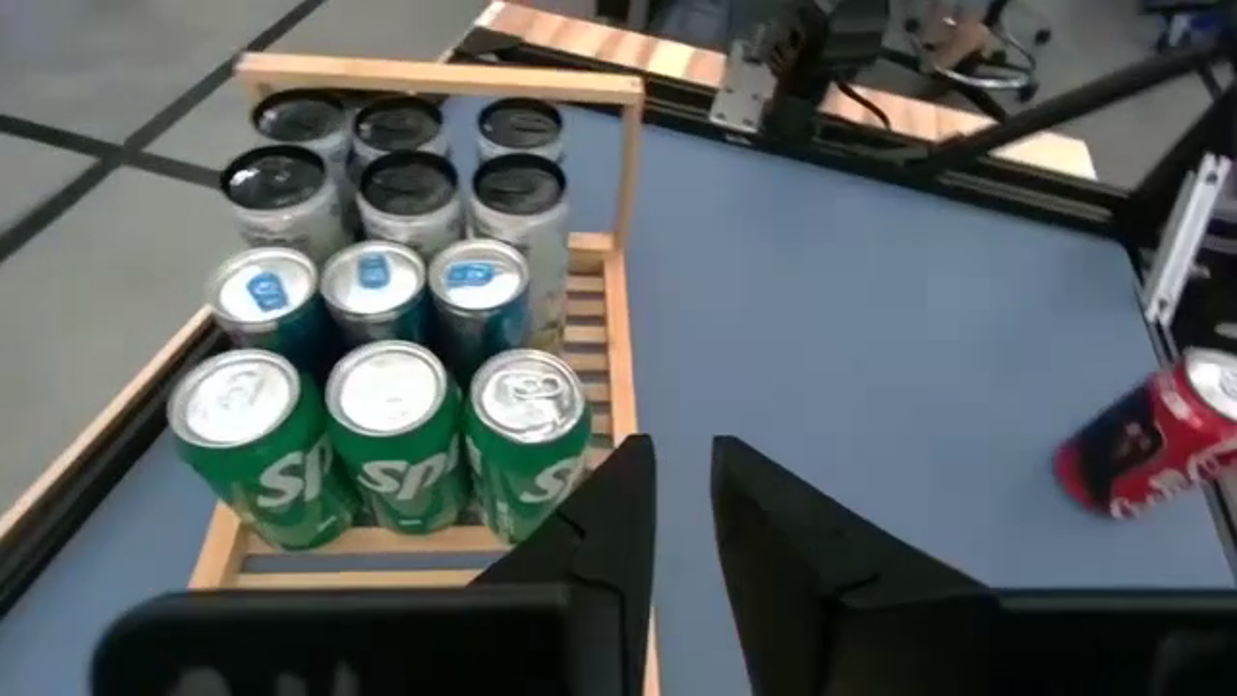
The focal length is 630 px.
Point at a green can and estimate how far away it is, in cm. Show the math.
Location: (246, 414)
Edges: (221, 497), (319, 399)
Apparent span = √((319 − 221)² + (497 − 399)²) = 139 px
True span ≈ 6.8 cm
Distance = focal length × true span ÷ apparent span = 630 × 6.8 ÷ 139 = 30.8 cm
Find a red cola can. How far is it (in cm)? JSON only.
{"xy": [1152, 447], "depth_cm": 38.8}
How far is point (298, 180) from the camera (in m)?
0.34
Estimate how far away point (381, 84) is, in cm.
38.9
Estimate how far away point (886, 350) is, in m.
0.52
